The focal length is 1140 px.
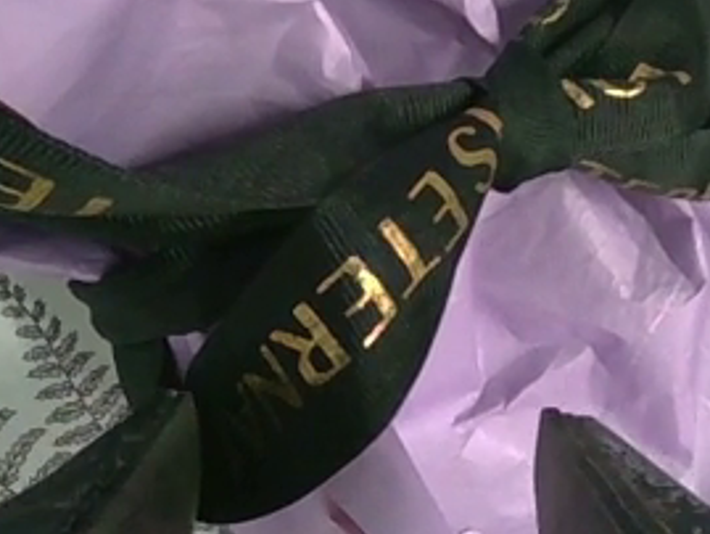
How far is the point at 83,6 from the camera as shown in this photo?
0.384 ft

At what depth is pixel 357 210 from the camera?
14.2 centimetres

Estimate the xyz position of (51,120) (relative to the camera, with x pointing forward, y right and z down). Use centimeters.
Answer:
(12.2, -3.2, -1.6)

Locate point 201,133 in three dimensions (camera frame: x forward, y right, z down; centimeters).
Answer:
(14.5, -1.9, -1.7)

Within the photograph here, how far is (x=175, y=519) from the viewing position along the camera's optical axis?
4.61 inches

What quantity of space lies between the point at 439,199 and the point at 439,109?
0.56 inches

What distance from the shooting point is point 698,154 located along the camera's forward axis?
18.0cm

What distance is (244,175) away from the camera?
0.139 meters

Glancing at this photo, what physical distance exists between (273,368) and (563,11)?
0.073 meters

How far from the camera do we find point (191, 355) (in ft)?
0.488

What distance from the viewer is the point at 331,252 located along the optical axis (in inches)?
5.48

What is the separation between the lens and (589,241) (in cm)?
18.7

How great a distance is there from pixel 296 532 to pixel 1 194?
2.96 inches

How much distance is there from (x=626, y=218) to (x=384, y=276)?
6.3 cm

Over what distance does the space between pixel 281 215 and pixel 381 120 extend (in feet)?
0.066

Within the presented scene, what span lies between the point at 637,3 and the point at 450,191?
0.172ft

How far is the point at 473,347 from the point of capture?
19.8cm

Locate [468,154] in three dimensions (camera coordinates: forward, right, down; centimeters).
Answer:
(15.2, 1.5, -1.5)
